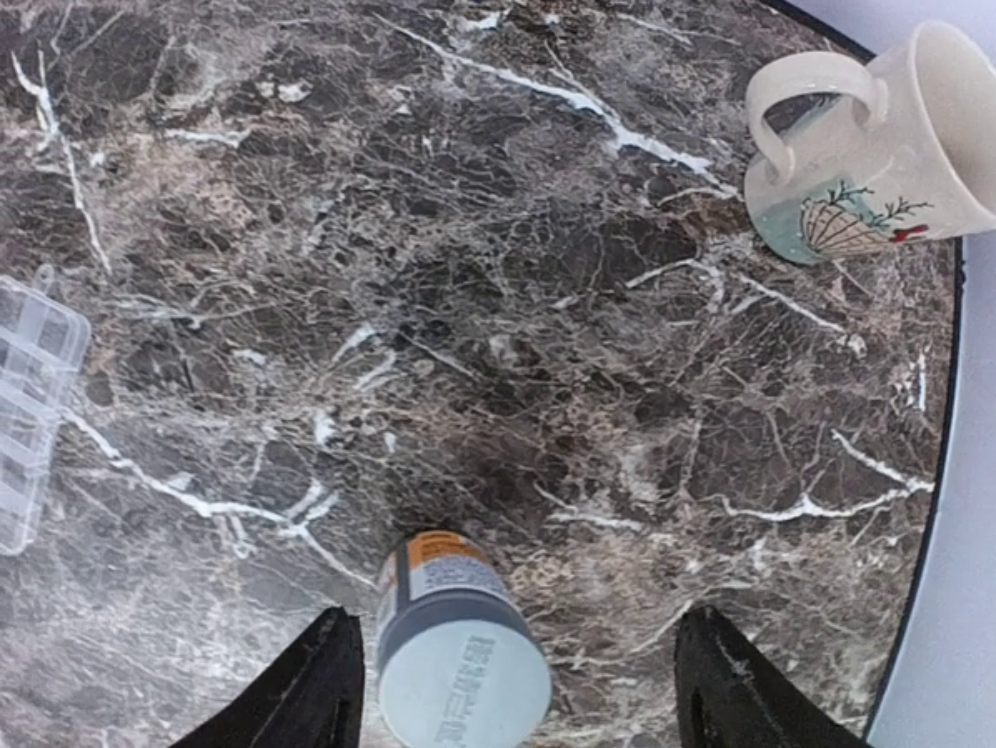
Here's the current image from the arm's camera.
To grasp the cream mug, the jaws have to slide right.
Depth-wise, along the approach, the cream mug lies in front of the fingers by 13.5 centimetres.
